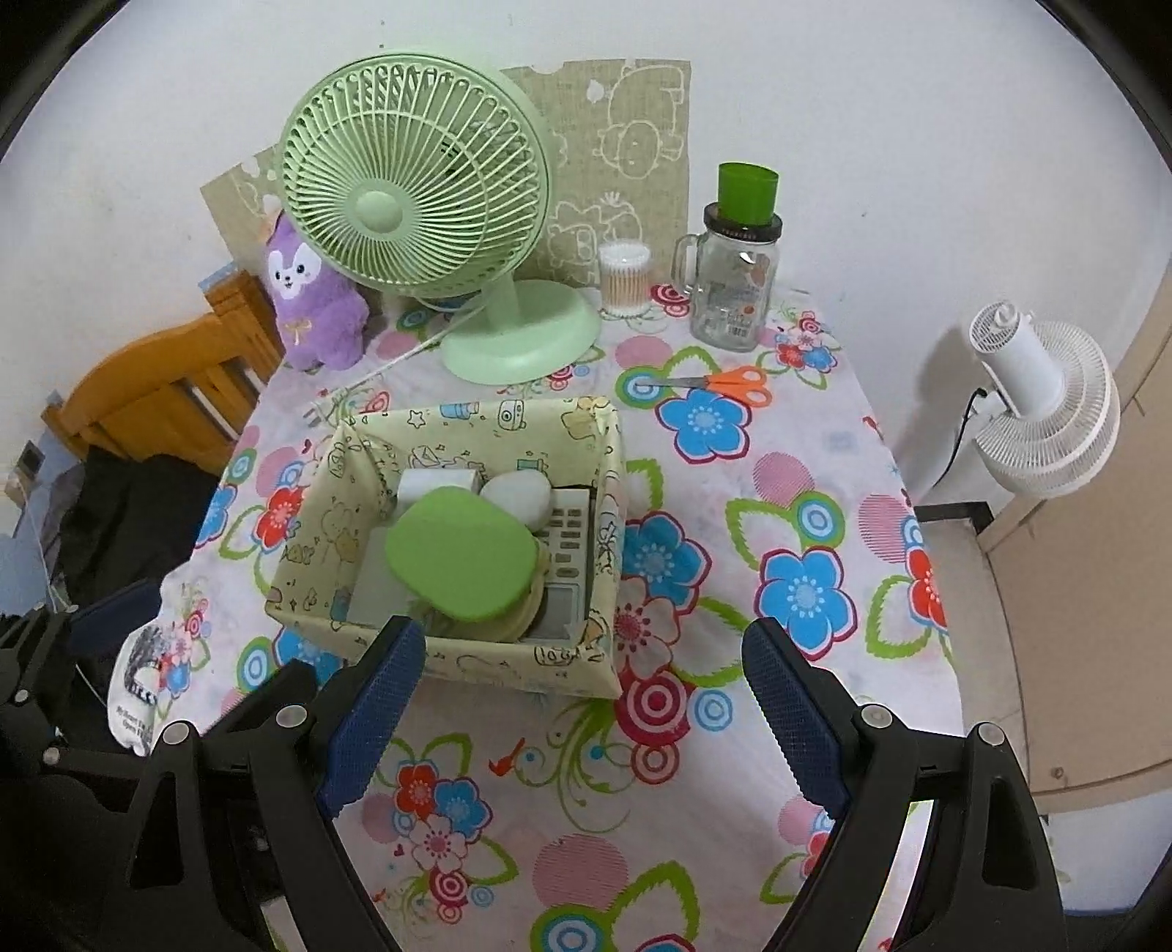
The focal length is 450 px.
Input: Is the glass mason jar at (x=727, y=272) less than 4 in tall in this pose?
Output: No
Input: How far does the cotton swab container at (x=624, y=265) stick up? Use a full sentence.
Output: As it sits, the cotton swab container at (x=624, y=265) is 2.9 in tall.
